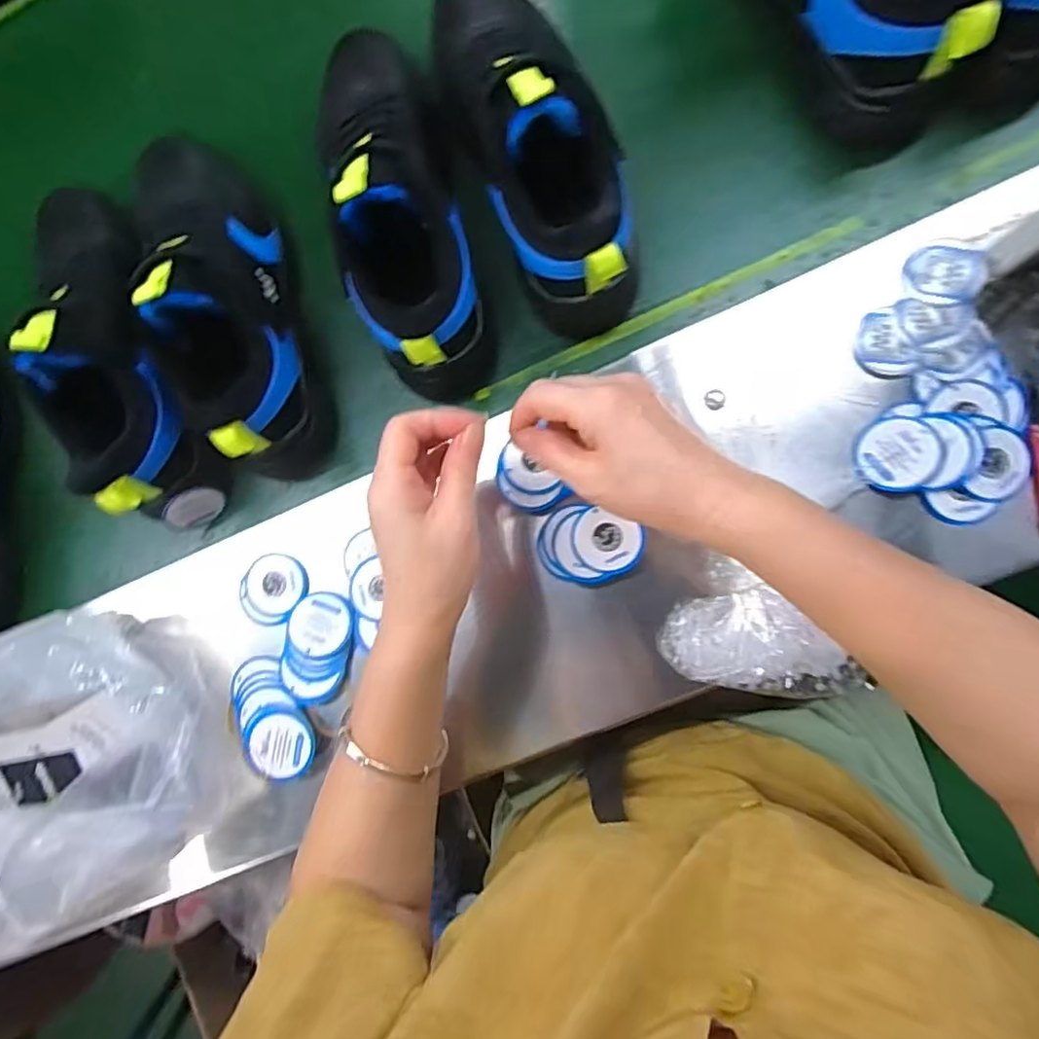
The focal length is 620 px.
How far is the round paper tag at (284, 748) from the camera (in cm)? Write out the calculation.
Edge pixels: (242, 743), (317, 743)
Real size parallel to the image plane ≈ 5.5 cm
Size in the image = 317 - 242 = 75 px
Depth = focal length · real size / size in the image = 620 · 5.5 / 75 = 45.5 cm
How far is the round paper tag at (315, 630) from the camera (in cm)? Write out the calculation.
Edge pixels: (319, 592), (319, 660)
Real size parallel to the image plane ≈ 5.1 cm
Size in the image = 660 - 592 = 68 px
Depth = focal length · real size / size in the image = 620 · 5.1 / 68 = 46.5 cm
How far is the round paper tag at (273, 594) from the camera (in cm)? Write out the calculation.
Edge pixels: (274, 553), (274, 625)
Real size parallel to the image plane ≈ 5.6 cm
Size in the image = 625 - 553 = 72 px
Depth = focal length · real size / size in the image = 620 · 5.6 / 72 = 48.2 cm
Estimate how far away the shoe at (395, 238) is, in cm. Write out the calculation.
Edge pixels: (350, 30), (449, 402)
Real size parallel to the image plane ≈ 27.9 cm
Size in the image = √((449 - 350)² + (402 - 30)²) = 385 px
Depth = focal length · real size / size in the image = 620 · 27.9 / 385 = 44.9 cm
